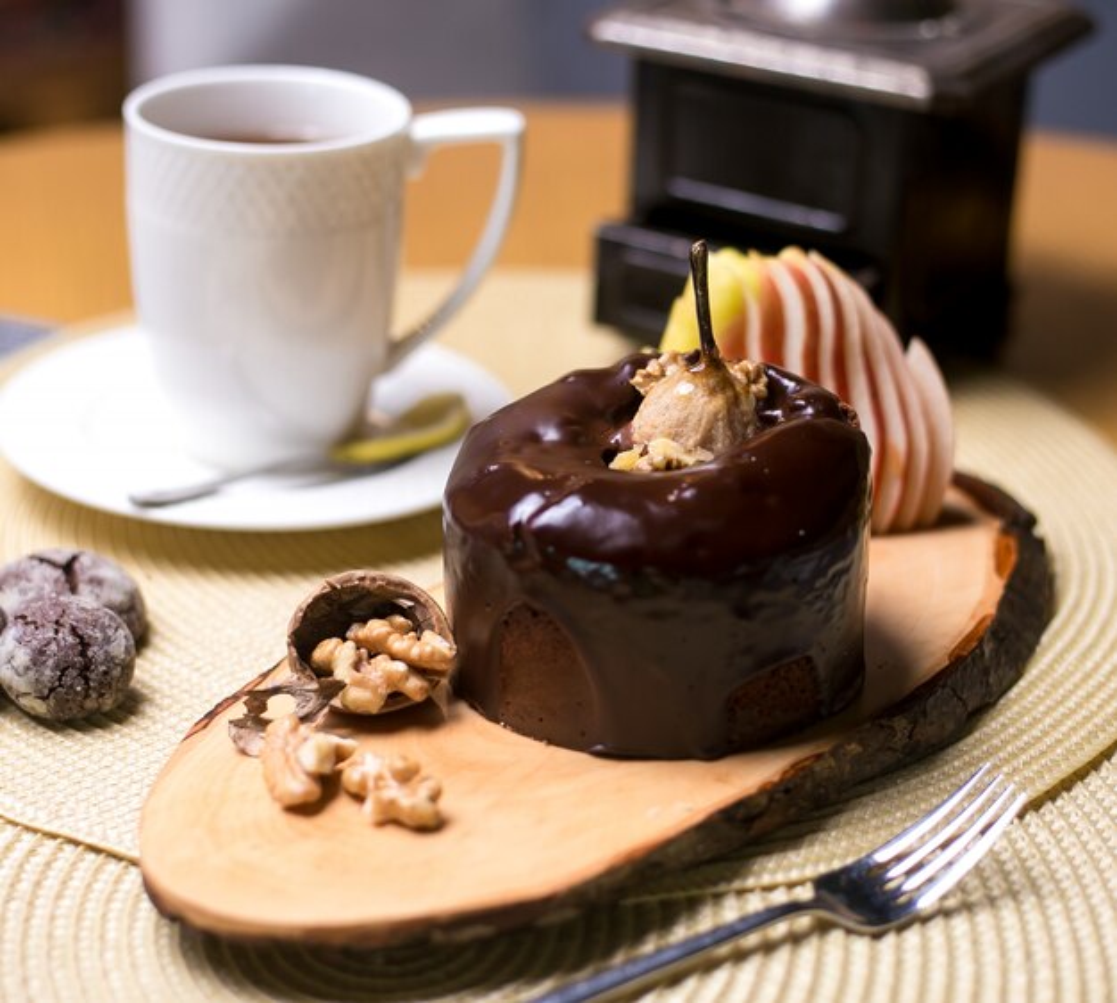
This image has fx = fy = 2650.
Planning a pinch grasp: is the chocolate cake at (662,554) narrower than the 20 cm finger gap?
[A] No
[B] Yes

[B] Yes

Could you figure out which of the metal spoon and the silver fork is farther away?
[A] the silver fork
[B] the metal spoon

[B] the metal spoon

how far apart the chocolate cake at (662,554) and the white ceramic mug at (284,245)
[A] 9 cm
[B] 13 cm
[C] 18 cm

[C] 18 cm

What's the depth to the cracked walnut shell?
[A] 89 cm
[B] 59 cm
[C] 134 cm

[B] 59 cm

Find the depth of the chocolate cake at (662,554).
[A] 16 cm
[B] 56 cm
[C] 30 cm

[B] 56 cm

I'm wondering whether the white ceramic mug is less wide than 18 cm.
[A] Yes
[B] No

[A] Yes

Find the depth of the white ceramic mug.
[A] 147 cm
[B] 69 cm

[B] 69 cm

